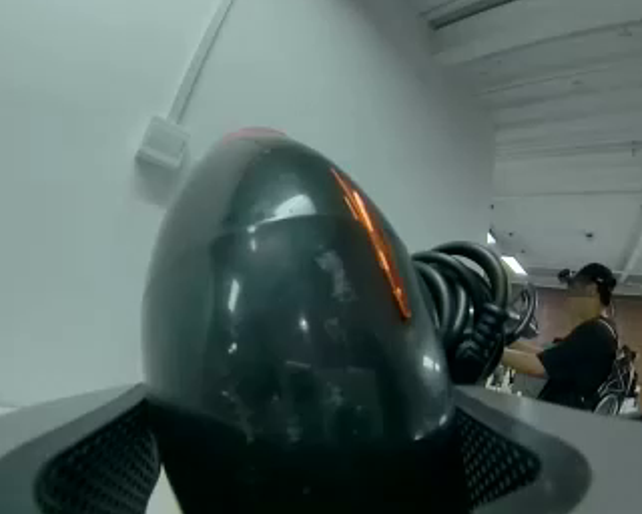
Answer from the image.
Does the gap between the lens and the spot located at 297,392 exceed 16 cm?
Nope.

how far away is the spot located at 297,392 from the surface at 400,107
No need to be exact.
~132 cm

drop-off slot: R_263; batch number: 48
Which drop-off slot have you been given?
The drop-off slot you have been given is R_263.

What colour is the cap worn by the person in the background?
Black

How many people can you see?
You can see one person.

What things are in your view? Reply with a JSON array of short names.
["dark glossy rounded object", "coiled black cable", "person", "wall", "ceiling", "white box on the wall"]

